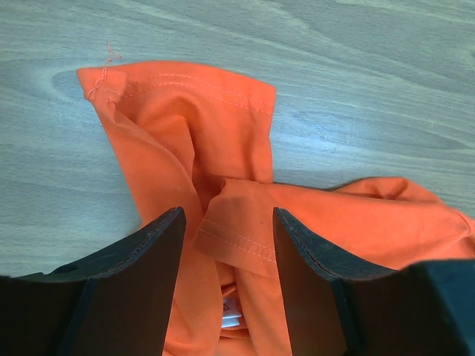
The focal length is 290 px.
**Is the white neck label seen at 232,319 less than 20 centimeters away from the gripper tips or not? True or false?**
True

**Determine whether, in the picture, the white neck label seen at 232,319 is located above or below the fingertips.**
Below

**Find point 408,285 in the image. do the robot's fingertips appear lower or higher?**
Higher

